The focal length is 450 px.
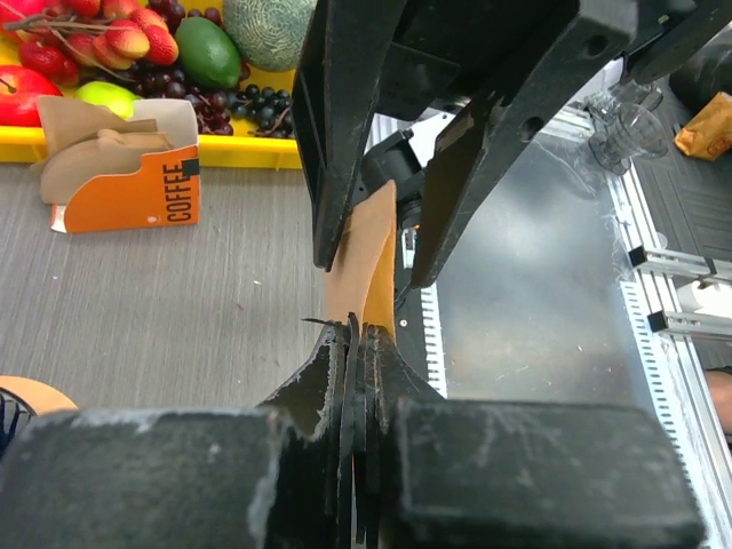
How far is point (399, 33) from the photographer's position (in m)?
0.156

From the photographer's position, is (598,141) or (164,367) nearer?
(164,367)

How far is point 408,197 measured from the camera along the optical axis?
17.90 inches

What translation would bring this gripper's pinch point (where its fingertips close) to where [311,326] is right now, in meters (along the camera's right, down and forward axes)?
(-0.059, 0.038, 0.356)

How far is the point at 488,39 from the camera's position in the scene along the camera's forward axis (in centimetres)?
15.4

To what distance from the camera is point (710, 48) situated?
269.3 cm

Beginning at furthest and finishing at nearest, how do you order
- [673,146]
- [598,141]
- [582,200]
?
[673,146]
[598,141]
[582,200]

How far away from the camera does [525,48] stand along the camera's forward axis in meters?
0.151

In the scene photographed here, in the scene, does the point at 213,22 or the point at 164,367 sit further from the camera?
the point at 213,22

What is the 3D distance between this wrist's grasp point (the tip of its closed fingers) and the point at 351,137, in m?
0.067

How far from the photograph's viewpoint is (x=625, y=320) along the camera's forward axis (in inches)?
26.92

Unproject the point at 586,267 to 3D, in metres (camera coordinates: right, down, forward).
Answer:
(0.344, -0.015, 0.701)

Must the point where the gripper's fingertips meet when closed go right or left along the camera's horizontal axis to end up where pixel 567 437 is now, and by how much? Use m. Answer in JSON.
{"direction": "right", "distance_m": 0.018}

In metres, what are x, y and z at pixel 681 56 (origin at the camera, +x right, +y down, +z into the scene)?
(0.273, -0.191, 0.386)

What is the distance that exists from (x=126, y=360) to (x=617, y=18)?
45.1cm

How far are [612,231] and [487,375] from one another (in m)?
0.389

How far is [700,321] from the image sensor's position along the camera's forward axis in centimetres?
70.9

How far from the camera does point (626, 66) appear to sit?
37.8cm

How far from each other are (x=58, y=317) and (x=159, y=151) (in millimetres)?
184

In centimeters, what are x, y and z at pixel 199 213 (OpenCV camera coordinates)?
(-19.1, -7.3, 51.2)

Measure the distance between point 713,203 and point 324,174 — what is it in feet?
10.130

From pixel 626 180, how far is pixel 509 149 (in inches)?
31.78

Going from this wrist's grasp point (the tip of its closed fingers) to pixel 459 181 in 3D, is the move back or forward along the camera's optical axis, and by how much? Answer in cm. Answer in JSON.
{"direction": "forward", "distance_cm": 3.0}

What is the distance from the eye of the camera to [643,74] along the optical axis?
0.385m

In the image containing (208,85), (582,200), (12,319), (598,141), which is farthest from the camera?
(598,141)

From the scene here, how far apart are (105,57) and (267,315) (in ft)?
1.044

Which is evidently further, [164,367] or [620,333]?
[620,333]
